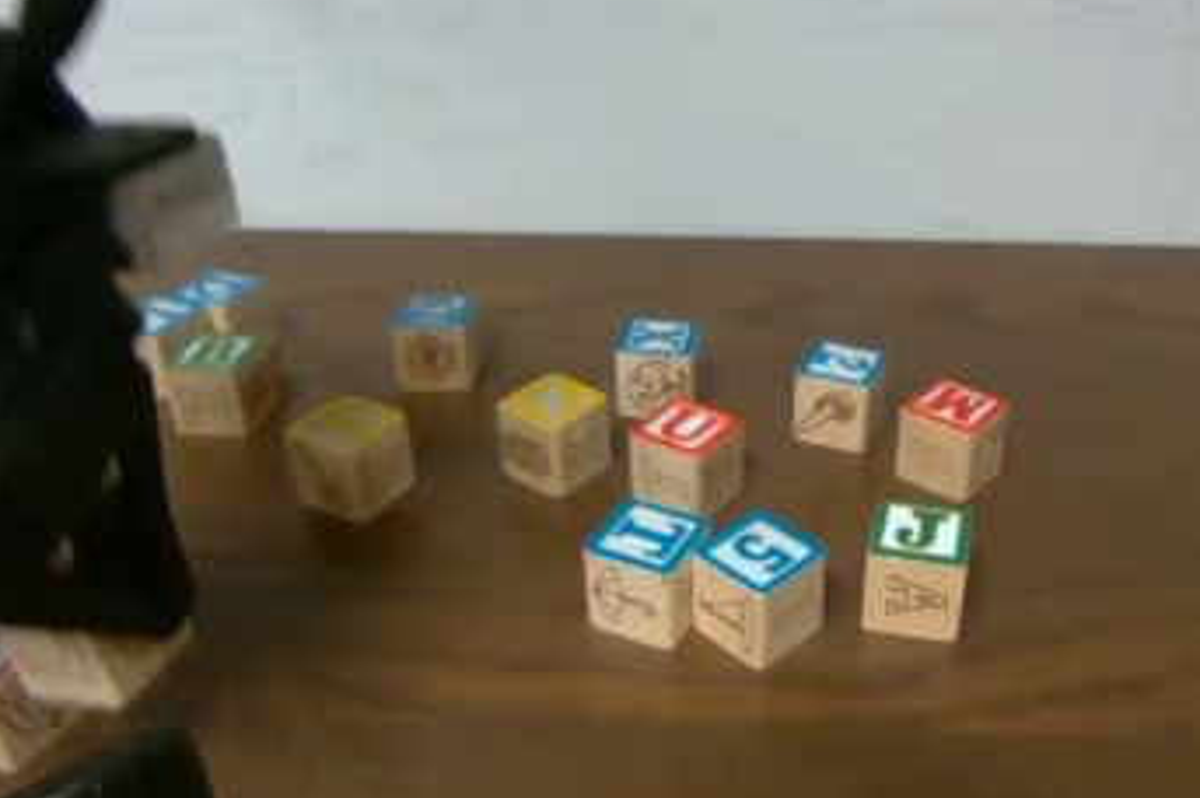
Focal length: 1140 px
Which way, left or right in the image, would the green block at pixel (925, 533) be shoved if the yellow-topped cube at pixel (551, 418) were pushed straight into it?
right

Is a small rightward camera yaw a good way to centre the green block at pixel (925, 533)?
yes

